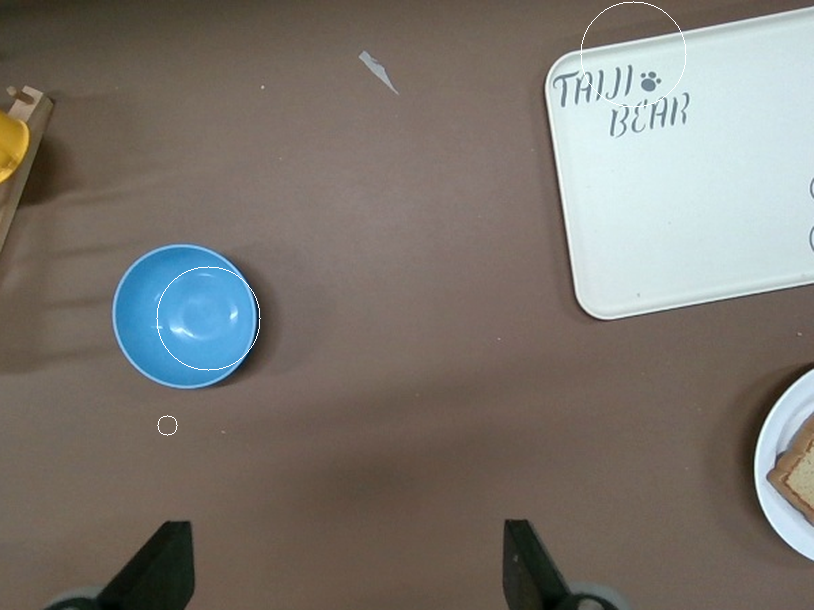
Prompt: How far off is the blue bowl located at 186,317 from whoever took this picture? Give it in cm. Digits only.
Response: 52.5

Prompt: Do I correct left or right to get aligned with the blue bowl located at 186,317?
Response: left

